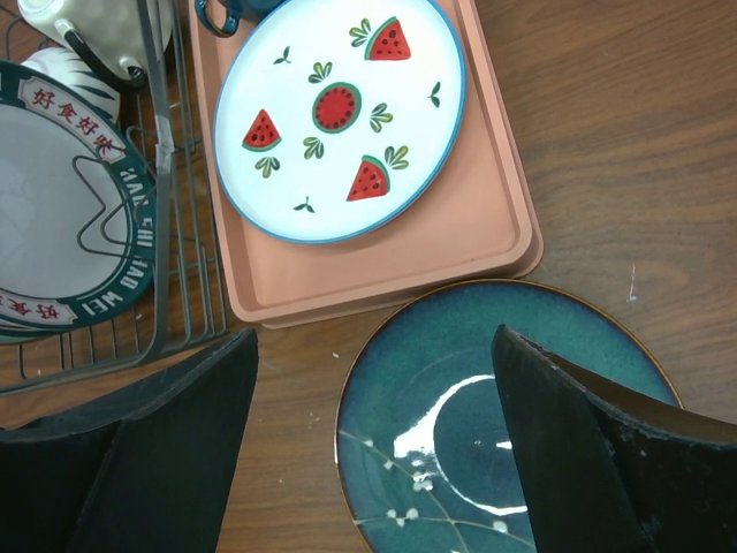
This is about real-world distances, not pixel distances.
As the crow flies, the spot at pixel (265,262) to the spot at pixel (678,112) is 30 cm.
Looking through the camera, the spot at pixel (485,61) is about 29 cm away.
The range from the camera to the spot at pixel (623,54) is 30 cm.
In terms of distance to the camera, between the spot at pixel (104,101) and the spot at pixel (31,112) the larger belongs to the spot at pixel (104,101).
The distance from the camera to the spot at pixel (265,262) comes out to 36 cm.
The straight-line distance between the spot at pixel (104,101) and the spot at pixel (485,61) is 35 cm.
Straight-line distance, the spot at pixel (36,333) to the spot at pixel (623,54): 44 cm.
